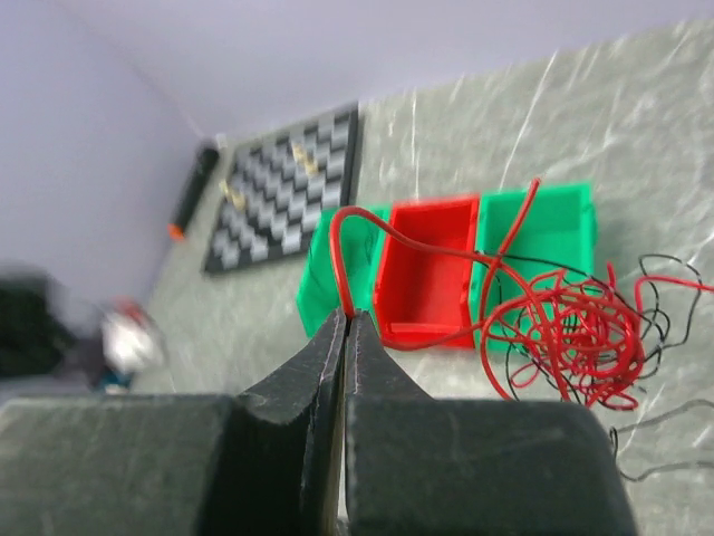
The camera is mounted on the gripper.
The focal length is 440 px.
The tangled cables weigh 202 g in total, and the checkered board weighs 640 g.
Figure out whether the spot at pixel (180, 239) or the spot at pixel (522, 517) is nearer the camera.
spot at pixel (522, 517)

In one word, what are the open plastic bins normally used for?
Storage

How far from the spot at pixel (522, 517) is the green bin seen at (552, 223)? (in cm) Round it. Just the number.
55

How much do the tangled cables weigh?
The tangled cables weigh 202 g.

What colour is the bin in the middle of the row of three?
The middle bin is red.

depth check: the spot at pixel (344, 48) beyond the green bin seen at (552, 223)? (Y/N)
Y

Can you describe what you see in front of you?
My dark gripper is holding part of a tangle of red and black cables above a grey, marble-patterned surface. Behind it are green and red open bins in a row, with a black and white checkered board further back. Some blurry objects sit off to the left, and a plain pale wall runs along the back.

